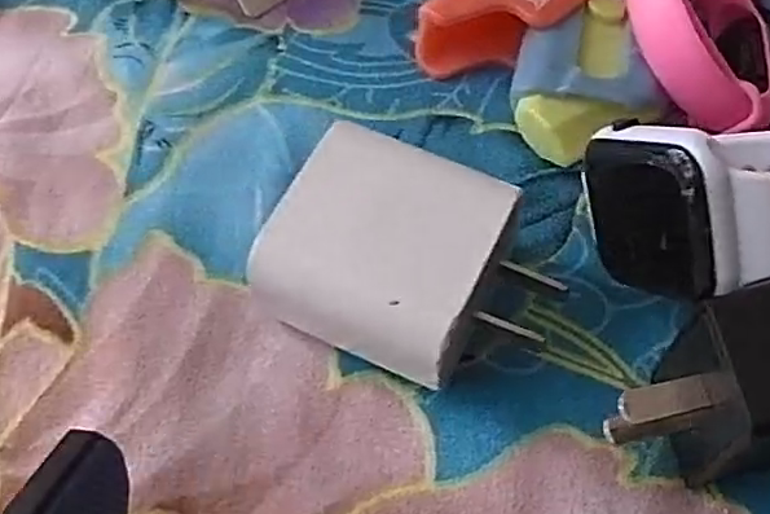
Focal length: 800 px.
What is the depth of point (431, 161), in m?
0.157
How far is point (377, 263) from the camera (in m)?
0.146
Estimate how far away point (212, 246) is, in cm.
17.1
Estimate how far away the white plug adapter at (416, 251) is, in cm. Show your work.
Actual span ≈ 4.2 cm
Edge pixels: (369, 360), (455, 163)
Span in pixels = sqrt((455 - 369)^2 + (360 - 163)^2) = 215 px
Distance from the camera = focal length * actual span / span in pixels = 800 * 4.2 / 215 = 15.6 cm
